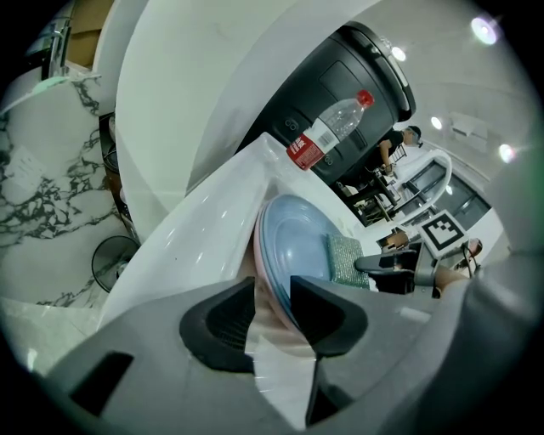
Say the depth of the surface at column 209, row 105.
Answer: 10.7cm
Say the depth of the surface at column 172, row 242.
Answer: 7.1cm
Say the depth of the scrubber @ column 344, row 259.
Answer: 22.0cm
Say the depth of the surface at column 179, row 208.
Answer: 8.3cm
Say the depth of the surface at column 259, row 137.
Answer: 26.8cm
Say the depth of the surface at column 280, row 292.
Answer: 11.0cm
